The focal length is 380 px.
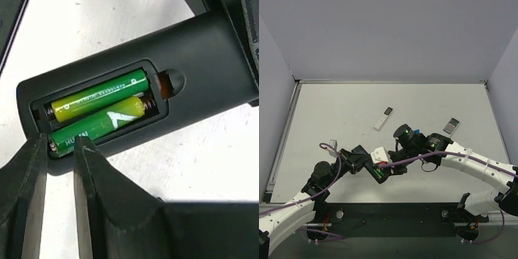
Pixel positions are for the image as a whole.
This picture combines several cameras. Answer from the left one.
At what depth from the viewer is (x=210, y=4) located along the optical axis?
0.190m

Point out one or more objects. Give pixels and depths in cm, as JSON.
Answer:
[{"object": "remote control", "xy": [212, 57], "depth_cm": 17.2}]

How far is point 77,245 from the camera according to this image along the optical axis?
340 millimetres

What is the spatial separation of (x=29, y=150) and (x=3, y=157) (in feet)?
0.710

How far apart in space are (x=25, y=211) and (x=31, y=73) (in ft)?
0.865

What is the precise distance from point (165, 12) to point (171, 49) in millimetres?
194

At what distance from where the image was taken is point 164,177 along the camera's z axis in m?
0.354

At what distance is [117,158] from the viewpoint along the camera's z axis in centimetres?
34.4

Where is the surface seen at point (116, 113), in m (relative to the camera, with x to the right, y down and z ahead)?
(-0.006, -0.007, 0.161)

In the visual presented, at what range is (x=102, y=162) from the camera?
0.114 m

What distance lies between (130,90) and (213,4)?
66mm

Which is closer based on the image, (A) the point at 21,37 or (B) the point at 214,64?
(B) the point at 214,64

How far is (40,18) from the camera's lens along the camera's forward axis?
0.323 m

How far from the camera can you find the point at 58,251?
0.337 metres

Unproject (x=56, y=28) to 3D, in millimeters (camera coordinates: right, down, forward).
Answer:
(-65, -90, 327)

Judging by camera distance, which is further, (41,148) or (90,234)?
(41,148)

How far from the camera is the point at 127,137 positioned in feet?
0.538

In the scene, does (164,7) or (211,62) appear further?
(164,7)
